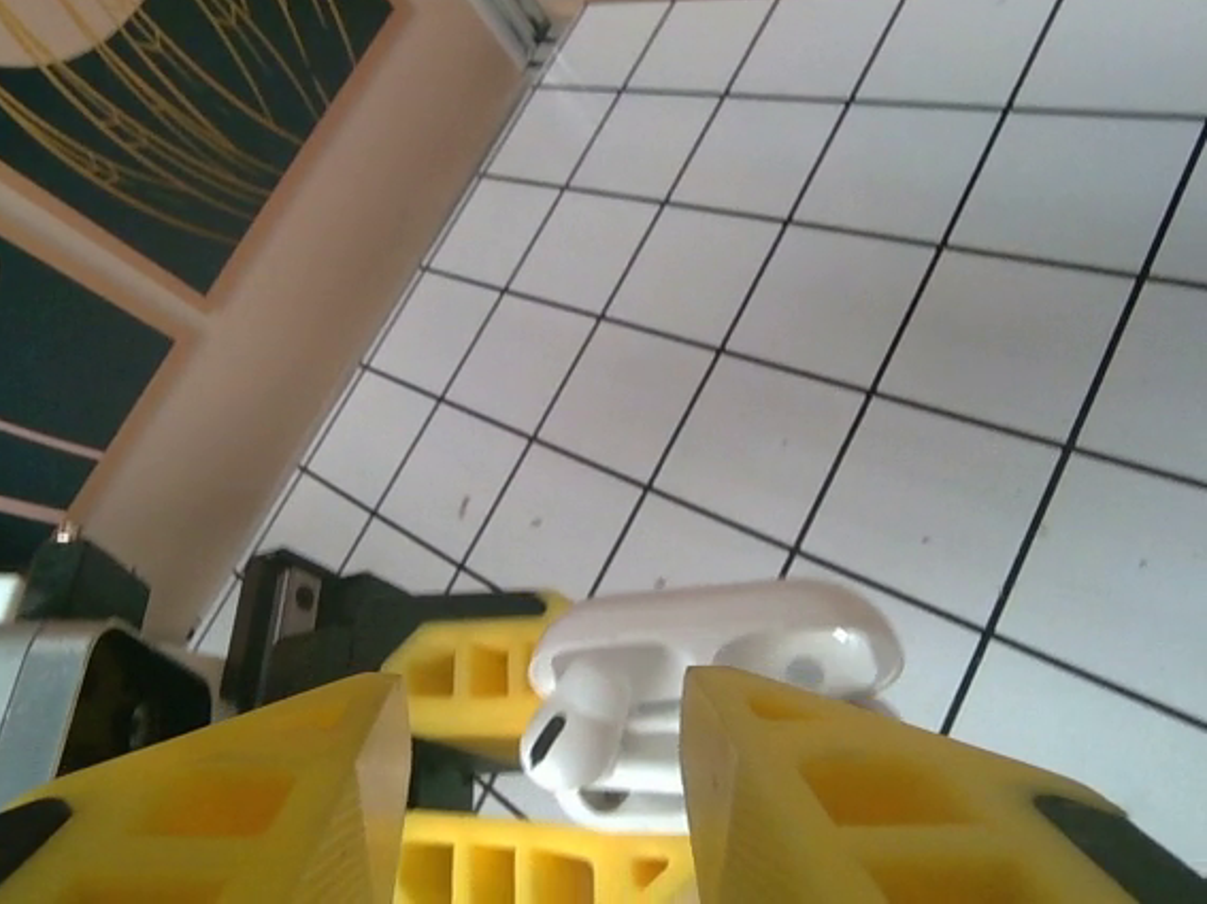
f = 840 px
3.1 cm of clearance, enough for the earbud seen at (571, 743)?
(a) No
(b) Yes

(b) Yes

